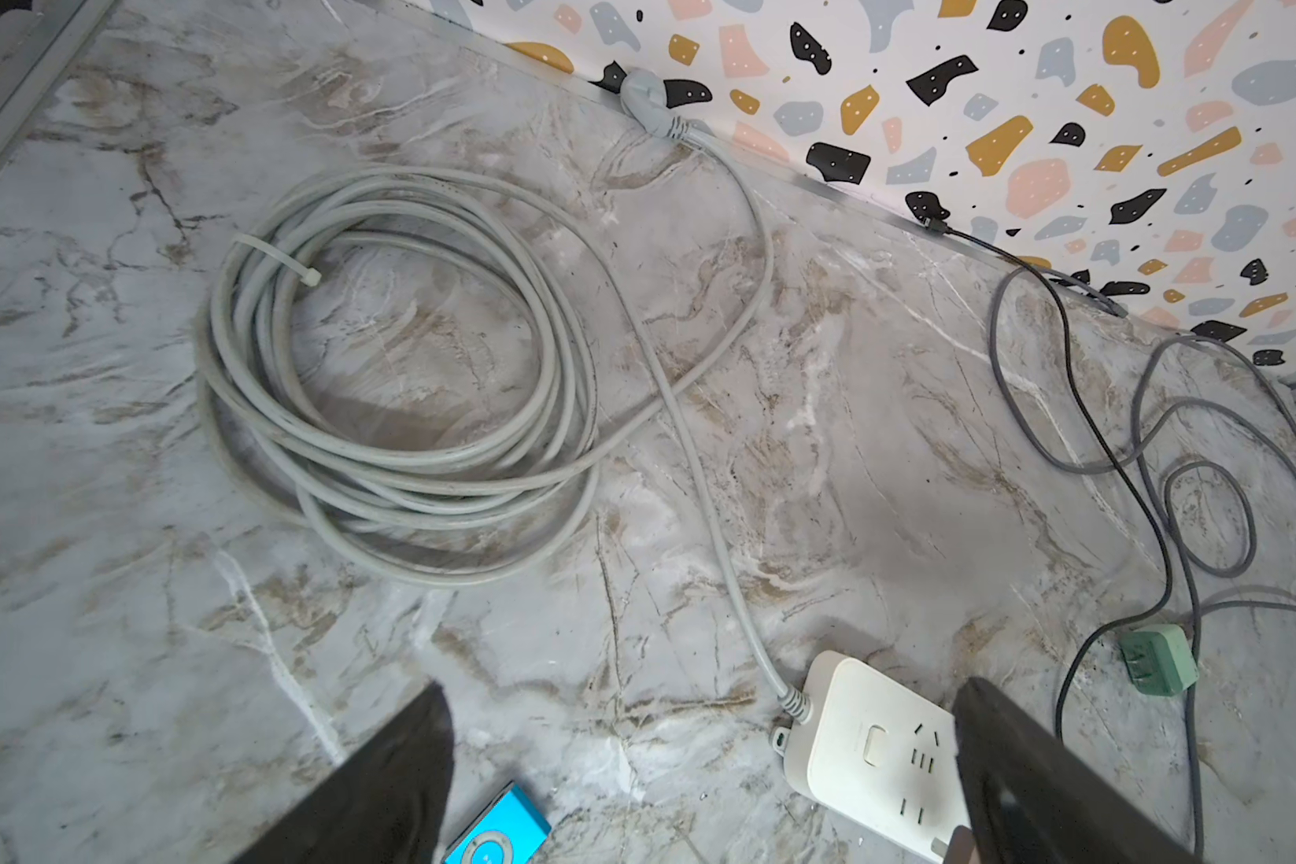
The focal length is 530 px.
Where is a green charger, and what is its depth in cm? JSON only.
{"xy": [1153, 649], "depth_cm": 40.2}
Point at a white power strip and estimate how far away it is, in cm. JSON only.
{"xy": [870, 760], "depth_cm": 30.1}
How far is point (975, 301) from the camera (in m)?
0.491
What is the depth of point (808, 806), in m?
0.309
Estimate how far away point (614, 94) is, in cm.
41.5
